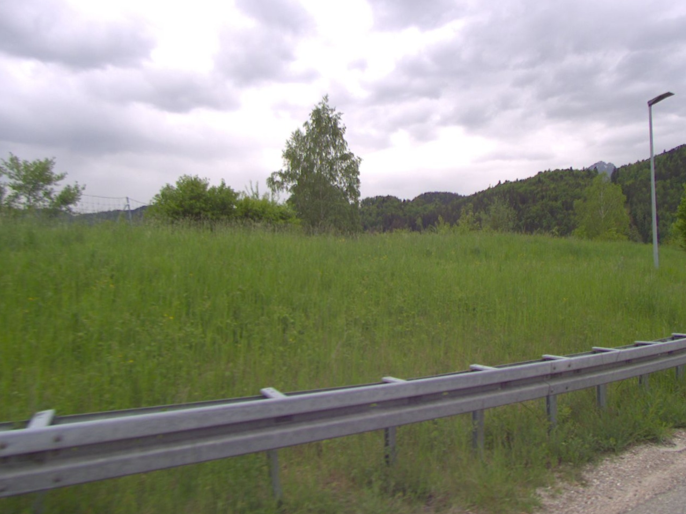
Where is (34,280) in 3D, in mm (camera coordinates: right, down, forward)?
(-3560, 259, 6294)

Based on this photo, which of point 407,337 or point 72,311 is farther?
point 407,337

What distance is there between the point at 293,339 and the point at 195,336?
110 cm

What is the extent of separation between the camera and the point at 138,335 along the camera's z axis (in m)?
5.68

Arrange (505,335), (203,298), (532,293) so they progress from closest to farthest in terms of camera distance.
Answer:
(203,298) < (505,335) < (532,293)

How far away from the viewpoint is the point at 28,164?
541 inches

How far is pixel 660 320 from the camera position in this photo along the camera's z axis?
29.9 ft

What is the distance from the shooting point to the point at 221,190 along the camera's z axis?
18.8 m

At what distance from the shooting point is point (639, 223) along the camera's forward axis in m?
55.1

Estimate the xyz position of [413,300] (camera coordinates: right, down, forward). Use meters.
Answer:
(1.15, 0.67, 8.53)

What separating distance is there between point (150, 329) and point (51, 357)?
3.29ft

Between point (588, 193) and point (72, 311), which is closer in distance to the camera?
point (72, 311)

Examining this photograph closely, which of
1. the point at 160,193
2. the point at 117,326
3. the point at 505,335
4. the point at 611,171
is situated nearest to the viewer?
the point at 117,326

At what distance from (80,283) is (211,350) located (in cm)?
235

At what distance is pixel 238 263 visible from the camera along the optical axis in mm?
8714

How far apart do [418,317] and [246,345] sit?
2.85m

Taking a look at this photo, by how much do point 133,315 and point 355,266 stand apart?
440cm

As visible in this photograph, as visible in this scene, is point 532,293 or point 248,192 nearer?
point 532,293

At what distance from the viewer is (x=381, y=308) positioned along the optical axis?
7578 mm

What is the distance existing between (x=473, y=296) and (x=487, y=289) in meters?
0.52

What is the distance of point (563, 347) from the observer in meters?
7.74

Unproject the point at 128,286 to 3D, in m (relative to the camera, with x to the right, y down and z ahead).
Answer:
(-2.60, 0.35, 6.58)

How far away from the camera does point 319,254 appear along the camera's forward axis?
32.9 feet
